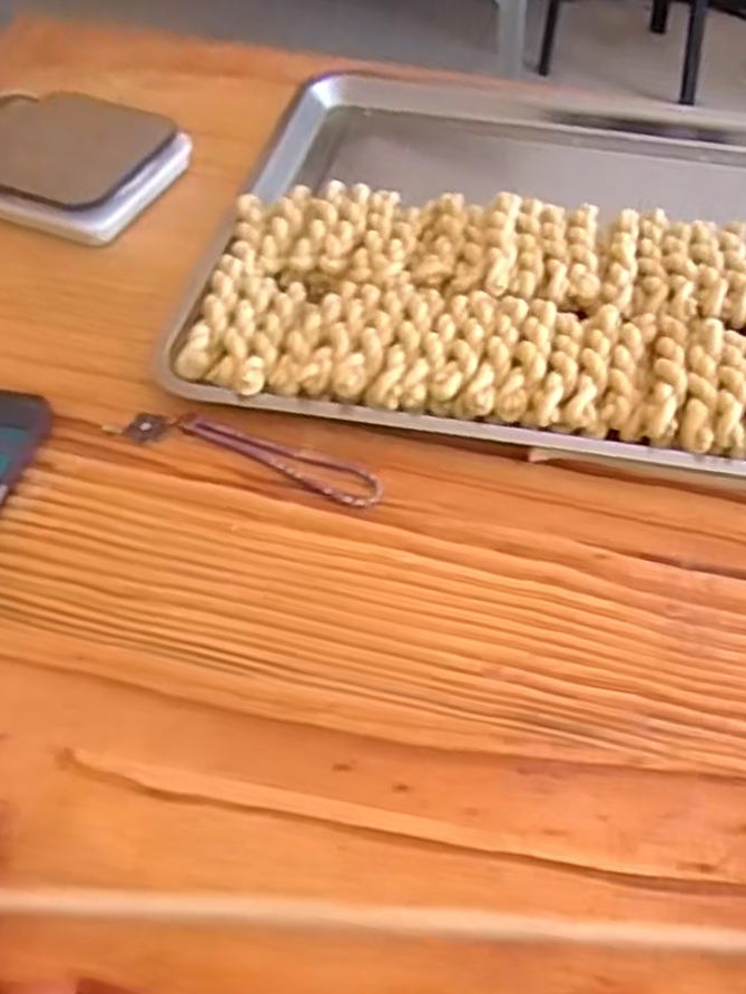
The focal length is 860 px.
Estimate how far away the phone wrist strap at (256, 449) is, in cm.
50.0
